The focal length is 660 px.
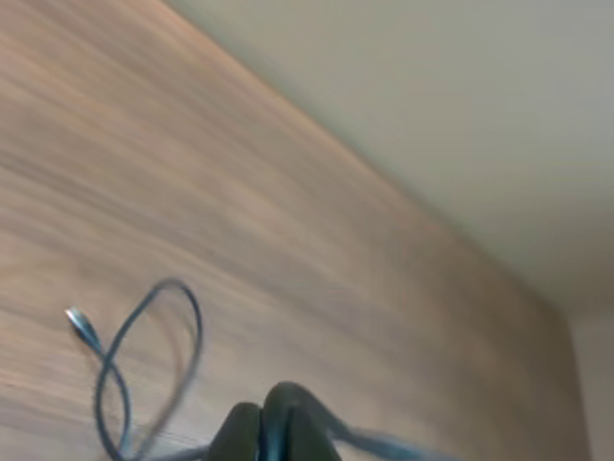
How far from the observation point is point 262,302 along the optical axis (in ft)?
1.932

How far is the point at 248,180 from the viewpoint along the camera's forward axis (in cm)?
62.1

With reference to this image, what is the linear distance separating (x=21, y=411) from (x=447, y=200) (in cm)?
61.4

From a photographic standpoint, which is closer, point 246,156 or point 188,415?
point 188,415

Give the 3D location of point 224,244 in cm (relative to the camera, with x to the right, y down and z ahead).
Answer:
(-7.3, 1.2, 57.3)

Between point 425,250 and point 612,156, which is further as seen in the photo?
point 425,250

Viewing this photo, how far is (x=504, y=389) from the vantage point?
2.963ft

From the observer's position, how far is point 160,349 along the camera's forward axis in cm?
49.0

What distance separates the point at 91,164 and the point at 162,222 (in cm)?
7.4

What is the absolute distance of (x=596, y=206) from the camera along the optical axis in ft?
2.832

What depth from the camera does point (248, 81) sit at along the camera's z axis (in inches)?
26.14

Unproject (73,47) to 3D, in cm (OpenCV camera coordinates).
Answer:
(-18.6, -14.6, 50.5)

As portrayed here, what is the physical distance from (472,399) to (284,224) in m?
0.363

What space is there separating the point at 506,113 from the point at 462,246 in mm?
261

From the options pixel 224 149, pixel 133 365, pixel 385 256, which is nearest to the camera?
pixel 133 365

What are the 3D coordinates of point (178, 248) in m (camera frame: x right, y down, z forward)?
(-0.106, 0.014, 0.531)

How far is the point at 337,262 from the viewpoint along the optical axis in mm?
693

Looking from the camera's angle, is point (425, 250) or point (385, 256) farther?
point (425, 250)

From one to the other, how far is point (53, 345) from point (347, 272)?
13.79 inches

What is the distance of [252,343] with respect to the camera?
1.858 feet

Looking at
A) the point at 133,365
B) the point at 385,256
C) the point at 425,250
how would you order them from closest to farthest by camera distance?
the point at 133,365
the point at 385,256
the point at 425,250

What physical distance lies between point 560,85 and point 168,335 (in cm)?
46.8

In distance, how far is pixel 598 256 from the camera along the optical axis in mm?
977
